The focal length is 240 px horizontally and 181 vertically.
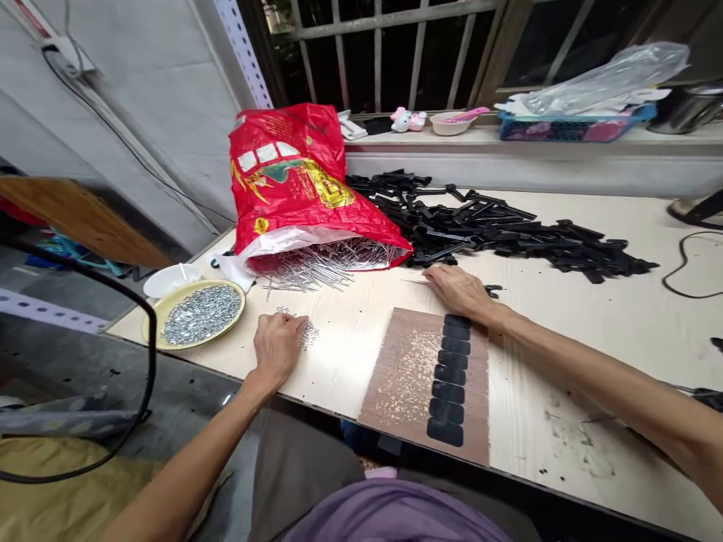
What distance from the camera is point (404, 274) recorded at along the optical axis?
51.3cm

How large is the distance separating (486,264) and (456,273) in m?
0.161

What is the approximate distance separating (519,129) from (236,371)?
2.893ft

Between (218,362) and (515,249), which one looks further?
(515,249)

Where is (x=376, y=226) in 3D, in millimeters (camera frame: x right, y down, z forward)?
(27, -114, 463)

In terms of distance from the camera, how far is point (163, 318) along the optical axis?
41.4 centimetres

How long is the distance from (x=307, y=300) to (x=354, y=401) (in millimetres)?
234

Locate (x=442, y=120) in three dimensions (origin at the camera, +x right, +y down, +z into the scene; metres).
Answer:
(0.207, -0.522, 0.644)

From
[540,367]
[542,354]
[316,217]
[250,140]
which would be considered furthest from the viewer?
[250,140]

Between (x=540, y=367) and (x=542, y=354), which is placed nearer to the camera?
(x=542, y=354)

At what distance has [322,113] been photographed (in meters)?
0.643

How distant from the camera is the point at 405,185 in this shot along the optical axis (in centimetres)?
75.6

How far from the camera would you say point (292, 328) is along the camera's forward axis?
1.168 feet

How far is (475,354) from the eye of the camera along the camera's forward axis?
366 mm

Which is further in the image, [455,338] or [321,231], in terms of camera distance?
[321,231]

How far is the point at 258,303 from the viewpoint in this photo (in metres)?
0.467

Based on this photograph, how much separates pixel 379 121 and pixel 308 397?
2.984 feet

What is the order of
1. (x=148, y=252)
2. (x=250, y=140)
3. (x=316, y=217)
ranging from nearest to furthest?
(x=316, y=217) < (x=250, y=140) < (x=148, y=252)

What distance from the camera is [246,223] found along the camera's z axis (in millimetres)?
512

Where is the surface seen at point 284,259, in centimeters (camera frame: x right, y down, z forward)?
(-17.6, -3.6, 53.1)

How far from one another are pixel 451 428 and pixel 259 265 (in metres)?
0.494

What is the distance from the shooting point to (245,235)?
48.1cm

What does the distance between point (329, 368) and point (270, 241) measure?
12.13 inches
